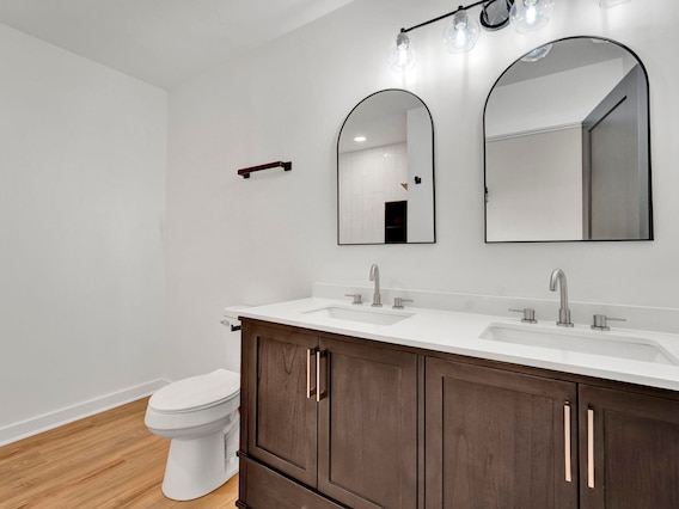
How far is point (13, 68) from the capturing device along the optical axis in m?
2.08

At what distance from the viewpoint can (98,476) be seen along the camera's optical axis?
175 centimetres

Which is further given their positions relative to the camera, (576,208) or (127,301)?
(127,301)

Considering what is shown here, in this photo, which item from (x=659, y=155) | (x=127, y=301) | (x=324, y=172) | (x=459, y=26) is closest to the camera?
(x=659, y=155)

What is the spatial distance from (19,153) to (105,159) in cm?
50

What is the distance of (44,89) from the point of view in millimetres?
2213

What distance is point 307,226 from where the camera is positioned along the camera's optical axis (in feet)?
6.78

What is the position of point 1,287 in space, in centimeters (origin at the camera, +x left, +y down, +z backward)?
(206, 20, -204)

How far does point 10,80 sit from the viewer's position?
2064mm

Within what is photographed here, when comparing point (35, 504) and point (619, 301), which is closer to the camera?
point (619, 301)

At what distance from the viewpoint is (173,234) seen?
9.38ft

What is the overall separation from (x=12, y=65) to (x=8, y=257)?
1194 millimetres

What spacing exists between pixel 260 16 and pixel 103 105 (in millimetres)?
1417

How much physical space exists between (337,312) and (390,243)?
0.44m

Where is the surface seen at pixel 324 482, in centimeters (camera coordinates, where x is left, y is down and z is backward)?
(6, 83, -126)

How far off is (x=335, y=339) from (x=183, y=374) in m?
2.04

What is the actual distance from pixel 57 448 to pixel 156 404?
1.00m

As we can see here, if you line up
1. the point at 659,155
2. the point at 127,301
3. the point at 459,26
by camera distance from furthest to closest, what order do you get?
the point at 127,301
the point at 459,26
the point at 659,155

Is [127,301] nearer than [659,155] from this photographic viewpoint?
No

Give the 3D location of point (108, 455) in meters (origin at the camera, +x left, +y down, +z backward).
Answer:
(1.33, 1.16, -1.94)

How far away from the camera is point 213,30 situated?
2128mm

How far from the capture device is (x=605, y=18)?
1317 millimetres

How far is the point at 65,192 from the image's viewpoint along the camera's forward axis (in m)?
2.31
